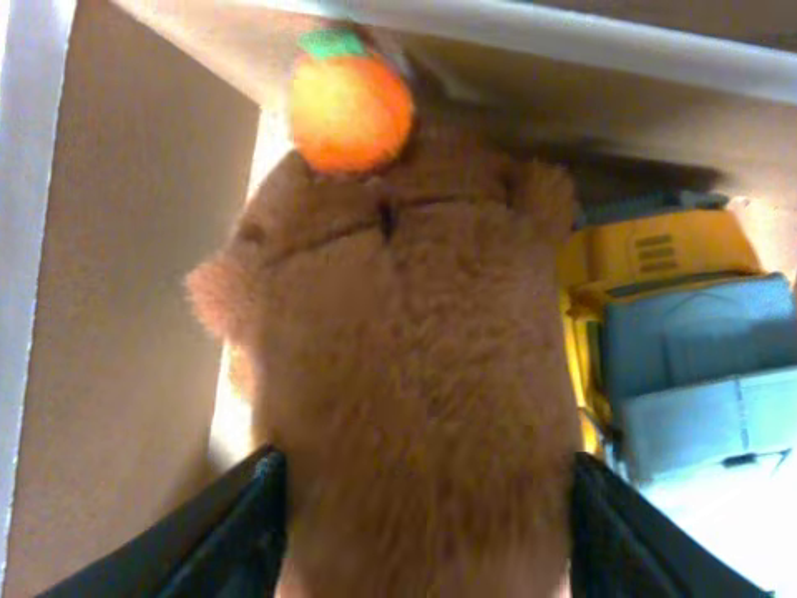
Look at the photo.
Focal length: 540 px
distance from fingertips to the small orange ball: 66 mm
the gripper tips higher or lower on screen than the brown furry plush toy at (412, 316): lower
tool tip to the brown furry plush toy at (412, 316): 34 mm
